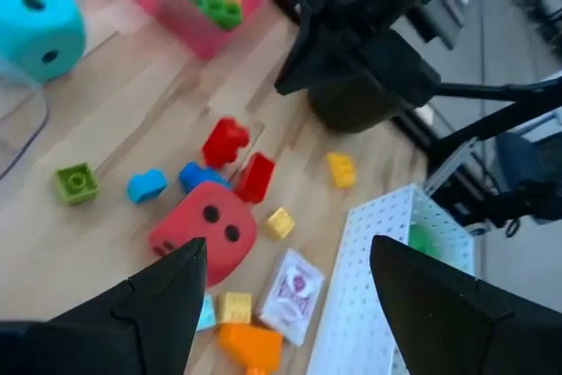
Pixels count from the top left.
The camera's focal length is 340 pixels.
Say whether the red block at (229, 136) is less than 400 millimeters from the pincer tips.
yes
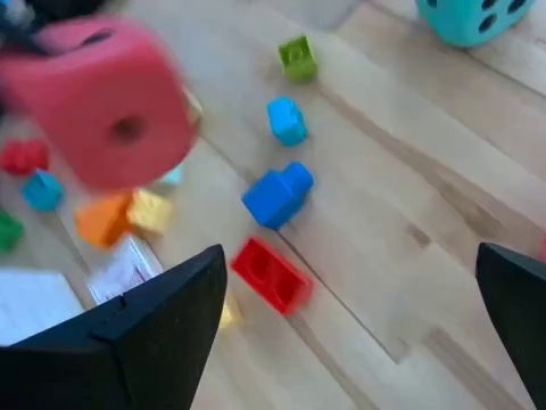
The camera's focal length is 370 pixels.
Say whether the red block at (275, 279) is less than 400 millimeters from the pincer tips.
yes
